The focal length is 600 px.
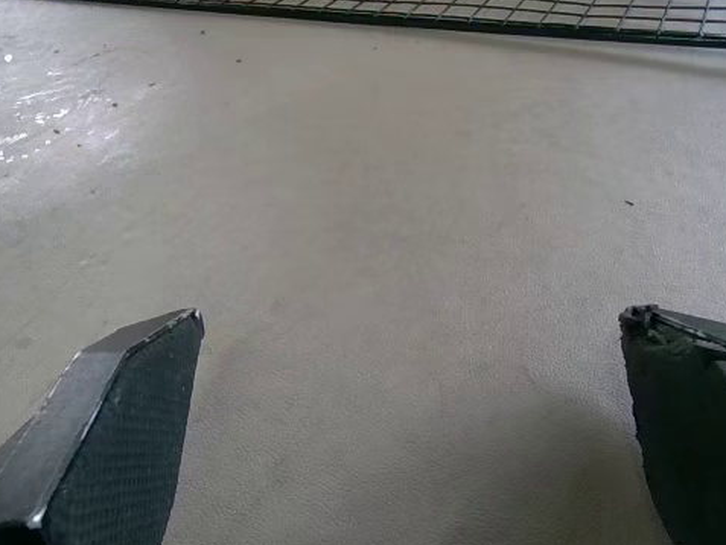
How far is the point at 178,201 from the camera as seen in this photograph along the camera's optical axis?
0.549ft

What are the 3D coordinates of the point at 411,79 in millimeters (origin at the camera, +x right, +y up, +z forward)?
(17, 66, 206)

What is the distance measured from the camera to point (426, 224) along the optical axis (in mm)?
146

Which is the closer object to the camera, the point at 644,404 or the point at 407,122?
the point at 644,404

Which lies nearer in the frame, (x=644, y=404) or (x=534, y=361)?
(x=644, y=404)

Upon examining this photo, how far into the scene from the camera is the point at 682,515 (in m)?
0.078

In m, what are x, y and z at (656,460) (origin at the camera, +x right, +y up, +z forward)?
(0.040, -0.026, 0.083)

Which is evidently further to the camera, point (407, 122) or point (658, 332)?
point (407, 122)

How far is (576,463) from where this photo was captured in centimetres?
9.7

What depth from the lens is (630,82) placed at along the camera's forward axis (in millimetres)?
189

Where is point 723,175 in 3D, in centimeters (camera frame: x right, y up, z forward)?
(8.8, 2.4, 14.8)

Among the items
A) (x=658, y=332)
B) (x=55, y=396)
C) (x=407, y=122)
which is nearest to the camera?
(x=55, y=396)

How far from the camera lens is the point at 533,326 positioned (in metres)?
0.119

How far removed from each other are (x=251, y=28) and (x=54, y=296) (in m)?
0.166

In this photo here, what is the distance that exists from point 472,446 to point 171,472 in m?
0.049

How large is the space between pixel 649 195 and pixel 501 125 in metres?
0.049

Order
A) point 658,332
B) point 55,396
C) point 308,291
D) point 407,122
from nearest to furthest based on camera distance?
point 55,396, point 658,332, point 308,291, point 407,122

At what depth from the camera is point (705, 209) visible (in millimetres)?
139

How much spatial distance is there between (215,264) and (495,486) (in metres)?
0.083

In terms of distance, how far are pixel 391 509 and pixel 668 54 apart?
18.0 cm

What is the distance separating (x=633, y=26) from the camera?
0.213 meters

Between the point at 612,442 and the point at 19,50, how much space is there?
291 mm

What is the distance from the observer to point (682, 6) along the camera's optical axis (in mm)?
220
